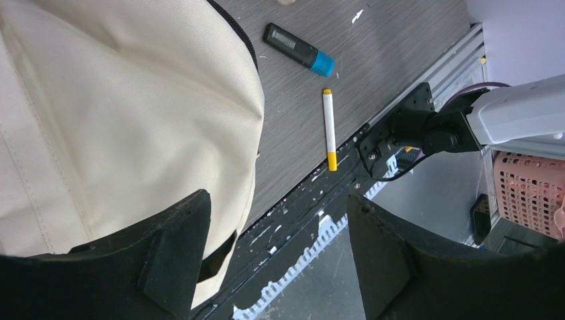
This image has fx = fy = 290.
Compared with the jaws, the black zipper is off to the left.
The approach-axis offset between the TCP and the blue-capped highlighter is 25.2 centimetres.
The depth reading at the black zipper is 17.2 centimetres.
